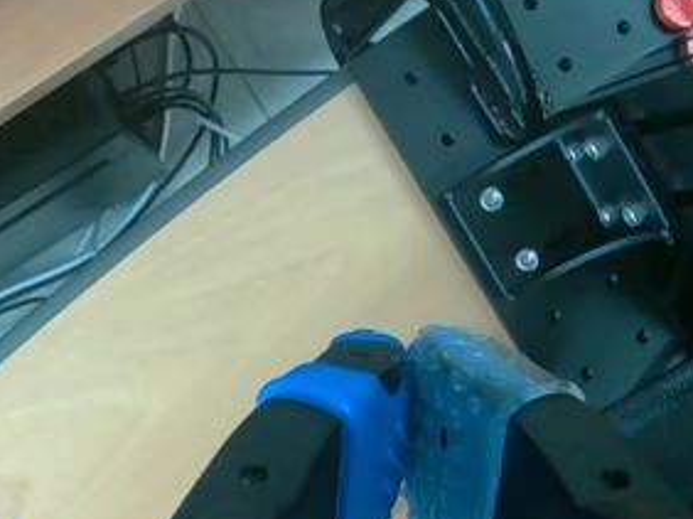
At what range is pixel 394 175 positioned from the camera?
427mm

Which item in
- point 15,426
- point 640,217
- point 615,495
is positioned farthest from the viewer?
point 15,426

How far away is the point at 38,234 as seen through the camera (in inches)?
31.83

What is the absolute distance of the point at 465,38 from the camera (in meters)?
0.413

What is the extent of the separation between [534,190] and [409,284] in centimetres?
6.7

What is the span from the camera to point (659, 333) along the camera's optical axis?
43.7 cm

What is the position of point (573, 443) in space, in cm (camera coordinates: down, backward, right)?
(1.9, -9.7, 2.3)

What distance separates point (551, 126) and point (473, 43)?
0.156 ft

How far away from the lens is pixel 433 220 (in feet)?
1.411

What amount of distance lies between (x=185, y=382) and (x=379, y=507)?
0.309 meters

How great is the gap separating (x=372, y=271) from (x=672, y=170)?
13.3cm

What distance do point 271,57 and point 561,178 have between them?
0.794m

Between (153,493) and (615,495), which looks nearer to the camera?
(615,495)

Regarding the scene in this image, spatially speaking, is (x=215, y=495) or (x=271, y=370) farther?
(x=271, y=370)

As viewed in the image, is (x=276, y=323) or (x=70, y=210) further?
(x=70, y=210)

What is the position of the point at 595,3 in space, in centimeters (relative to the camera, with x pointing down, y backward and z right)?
(-10.9, -42.8, 10.7)

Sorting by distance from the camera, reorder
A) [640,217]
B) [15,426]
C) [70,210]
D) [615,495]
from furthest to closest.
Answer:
[70,210], [15,426], [640,217], [615,495]

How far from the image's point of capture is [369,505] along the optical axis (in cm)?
11.8

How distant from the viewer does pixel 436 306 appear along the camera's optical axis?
0.432 metres

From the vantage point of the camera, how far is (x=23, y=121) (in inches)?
22.62

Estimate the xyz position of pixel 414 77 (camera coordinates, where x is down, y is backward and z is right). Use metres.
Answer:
(-0.077, -0.423, 0.029)

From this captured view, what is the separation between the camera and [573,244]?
1.371 feet
